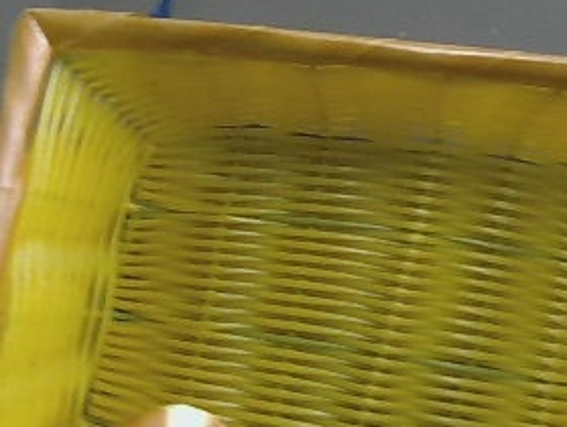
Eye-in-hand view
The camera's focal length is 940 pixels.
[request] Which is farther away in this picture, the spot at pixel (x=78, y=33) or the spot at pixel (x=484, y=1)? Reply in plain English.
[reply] My answer is the spot at pixel (x=484, y=1).
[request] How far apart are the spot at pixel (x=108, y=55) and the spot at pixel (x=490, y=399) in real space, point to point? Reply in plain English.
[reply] Straight line: 19.7 cm.
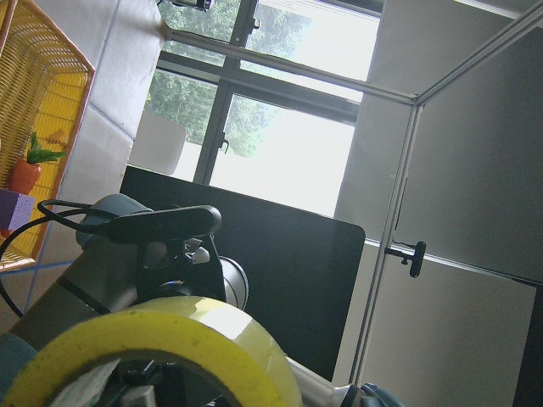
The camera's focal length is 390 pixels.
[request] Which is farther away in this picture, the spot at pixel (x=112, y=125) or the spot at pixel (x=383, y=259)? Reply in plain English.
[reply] My answer is the spot at pixel (x=383, y=259).
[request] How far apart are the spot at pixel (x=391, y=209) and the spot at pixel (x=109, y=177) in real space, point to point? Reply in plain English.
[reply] Straight line: 96.6 cm.
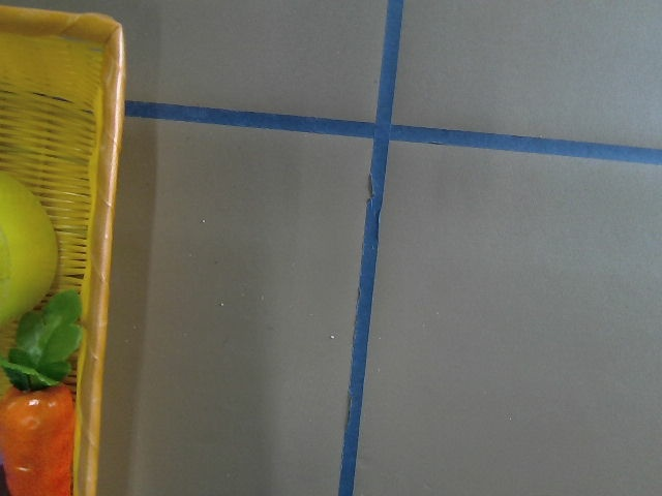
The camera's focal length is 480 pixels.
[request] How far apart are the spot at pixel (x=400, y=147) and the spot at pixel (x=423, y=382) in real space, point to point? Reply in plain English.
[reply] Straight line: 16.1 cm.
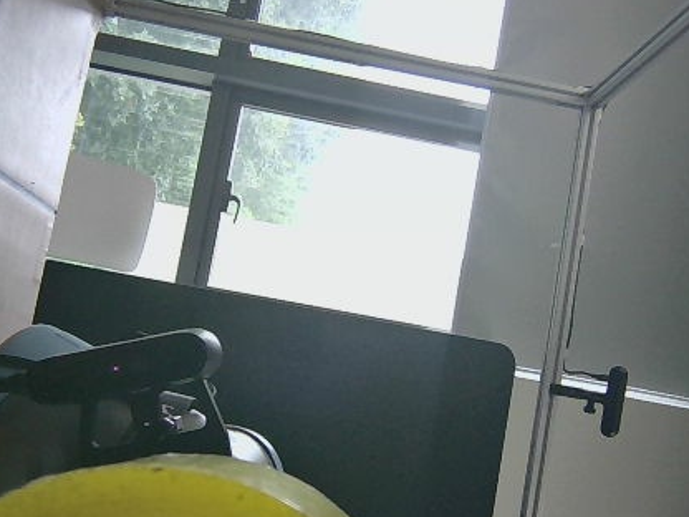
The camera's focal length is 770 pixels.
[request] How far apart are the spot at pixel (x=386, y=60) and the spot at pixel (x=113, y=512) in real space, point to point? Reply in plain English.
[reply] Straight line: 135.0 cm.
